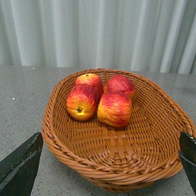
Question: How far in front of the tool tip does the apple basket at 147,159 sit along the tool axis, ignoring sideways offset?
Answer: 97 millimeters

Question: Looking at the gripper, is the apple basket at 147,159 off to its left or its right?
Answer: right

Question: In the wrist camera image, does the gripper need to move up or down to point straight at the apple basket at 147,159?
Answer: down

